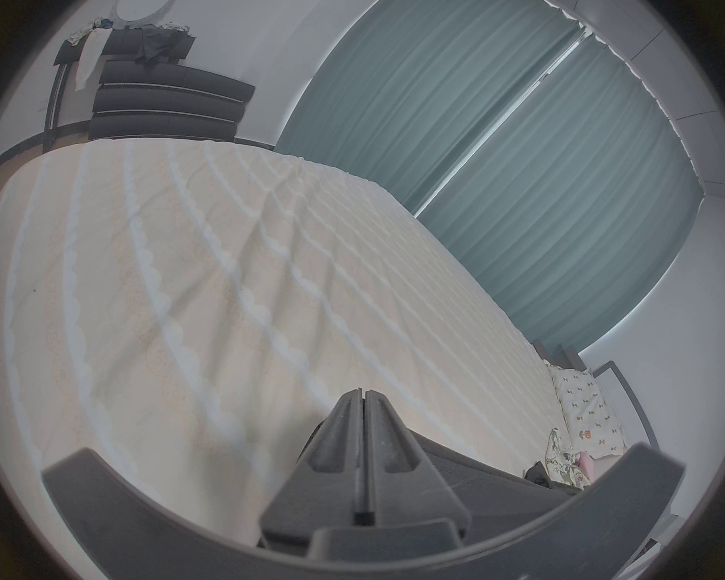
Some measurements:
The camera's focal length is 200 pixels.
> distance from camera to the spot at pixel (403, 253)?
53.2 cm.
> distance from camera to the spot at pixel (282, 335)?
17.4 cm.
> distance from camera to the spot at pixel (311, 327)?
19.9 cm.
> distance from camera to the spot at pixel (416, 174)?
128.4 cm.
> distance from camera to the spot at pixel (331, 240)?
34.4 cm.
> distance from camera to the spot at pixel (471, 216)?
122.6 cm.
